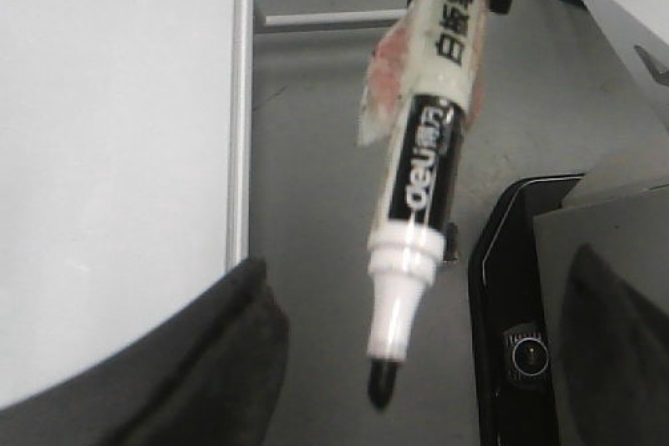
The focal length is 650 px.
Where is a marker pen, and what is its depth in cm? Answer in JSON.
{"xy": [406, 244], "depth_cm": 12.0}
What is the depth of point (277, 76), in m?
1.24
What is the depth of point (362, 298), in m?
1.12
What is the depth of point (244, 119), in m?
0.47
